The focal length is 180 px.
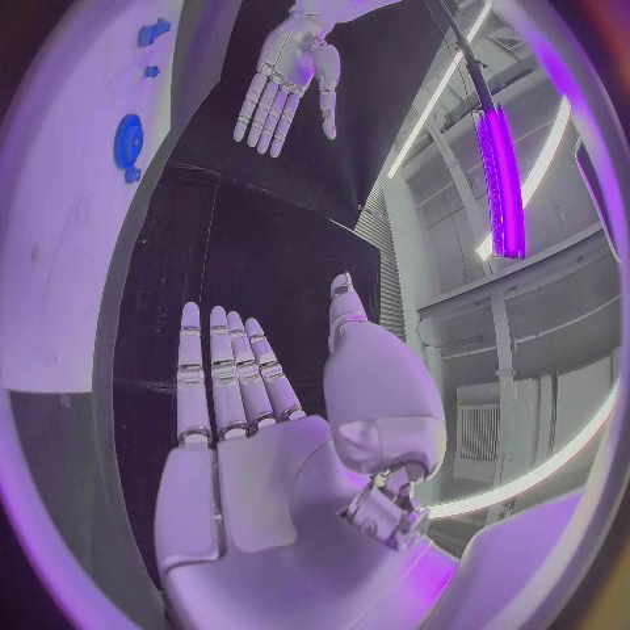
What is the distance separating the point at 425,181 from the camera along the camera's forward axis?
2.174 m

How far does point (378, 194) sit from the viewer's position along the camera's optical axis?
1645 mm

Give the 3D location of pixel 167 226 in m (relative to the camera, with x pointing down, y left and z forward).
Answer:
(-0.339, 0.680, 0.651)

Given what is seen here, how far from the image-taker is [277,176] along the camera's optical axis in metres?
0.891

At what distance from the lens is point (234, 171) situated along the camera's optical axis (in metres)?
0.813

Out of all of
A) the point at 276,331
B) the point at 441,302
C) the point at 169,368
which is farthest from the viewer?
the point at 441,302

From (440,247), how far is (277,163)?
2.434 metres

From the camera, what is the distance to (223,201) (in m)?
0.805

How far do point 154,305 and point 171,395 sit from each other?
12.60 inches

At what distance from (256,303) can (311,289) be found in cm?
31.0

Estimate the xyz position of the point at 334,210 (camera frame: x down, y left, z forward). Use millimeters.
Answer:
(-572, -172, 1135)

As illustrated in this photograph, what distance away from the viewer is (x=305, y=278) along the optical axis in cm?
95.8

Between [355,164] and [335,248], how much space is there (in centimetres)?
44.6

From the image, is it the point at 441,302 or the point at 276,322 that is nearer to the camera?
the point at 276,322

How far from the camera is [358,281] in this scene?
114.1 centimetres

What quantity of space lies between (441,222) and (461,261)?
581 mm

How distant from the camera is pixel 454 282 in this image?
1896mm

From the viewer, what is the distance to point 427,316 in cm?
179.2

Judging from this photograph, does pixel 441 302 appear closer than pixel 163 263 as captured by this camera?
No

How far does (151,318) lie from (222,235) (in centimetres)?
45.5

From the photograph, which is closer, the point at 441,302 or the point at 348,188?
the point at 348,188

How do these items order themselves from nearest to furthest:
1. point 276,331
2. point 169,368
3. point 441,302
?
point 169,368
point 276,331
point 441,302

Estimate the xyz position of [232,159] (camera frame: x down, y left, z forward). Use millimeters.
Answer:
(-666, 407, 762)
